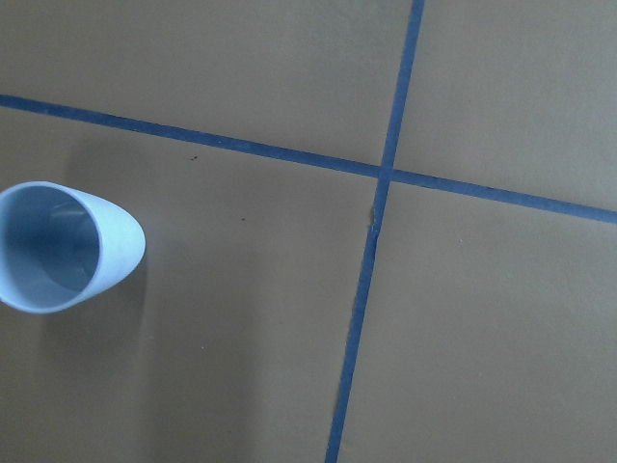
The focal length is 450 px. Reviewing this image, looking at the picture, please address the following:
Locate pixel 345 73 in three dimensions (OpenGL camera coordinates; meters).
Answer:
(0.030, 0.130, -0.372)

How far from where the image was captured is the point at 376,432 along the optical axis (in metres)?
0.372

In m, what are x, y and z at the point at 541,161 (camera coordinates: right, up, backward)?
(0.194, 0.057, -0.374)

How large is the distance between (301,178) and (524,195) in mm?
188

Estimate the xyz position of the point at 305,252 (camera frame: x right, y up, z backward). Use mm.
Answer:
(-4, -19, -372)

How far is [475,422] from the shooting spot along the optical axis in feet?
1.223

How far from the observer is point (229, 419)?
1.217 ft

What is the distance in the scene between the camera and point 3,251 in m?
0.282

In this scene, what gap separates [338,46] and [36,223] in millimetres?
268

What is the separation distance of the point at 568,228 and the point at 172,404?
0.363m

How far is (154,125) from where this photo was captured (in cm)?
37.0

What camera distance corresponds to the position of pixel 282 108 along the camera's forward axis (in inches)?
14.63

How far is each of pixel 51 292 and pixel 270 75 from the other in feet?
0.764

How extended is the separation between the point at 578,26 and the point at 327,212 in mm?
264

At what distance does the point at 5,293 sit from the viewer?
0.882 ft

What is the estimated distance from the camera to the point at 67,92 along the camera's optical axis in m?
0.370

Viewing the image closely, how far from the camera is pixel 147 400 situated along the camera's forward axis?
1.215ft

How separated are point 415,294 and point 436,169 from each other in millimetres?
106
